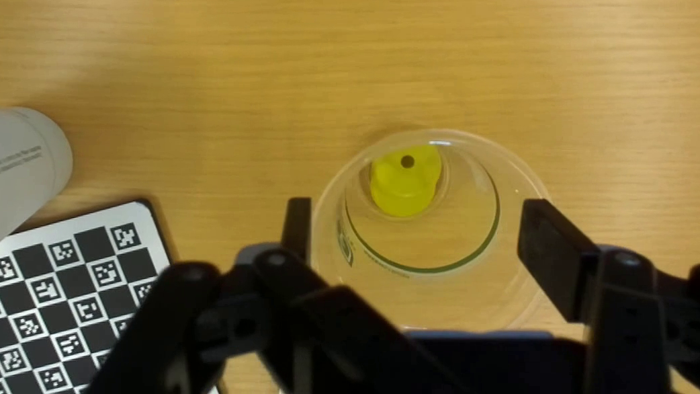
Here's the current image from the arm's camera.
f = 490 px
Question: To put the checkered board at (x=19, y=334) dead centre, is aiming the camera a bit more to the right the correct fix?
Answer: No

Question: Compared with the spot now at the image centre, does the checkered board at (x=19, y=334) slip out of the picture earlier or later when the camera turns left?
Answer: Later

